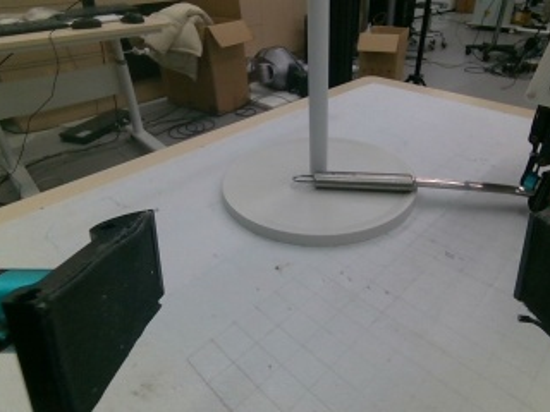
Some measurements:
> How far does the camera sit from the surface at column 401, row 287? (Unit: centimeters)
28.2
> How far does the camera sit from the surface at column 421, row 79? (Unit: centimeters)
171.7
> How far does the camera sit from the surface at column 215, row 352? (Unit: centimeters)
24.8
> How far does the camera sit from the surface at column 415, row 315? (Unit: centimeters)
26.0
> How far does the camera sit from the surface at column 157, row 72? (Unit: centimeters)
252.1
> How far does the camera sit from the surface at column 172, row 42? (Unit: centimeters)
200.2
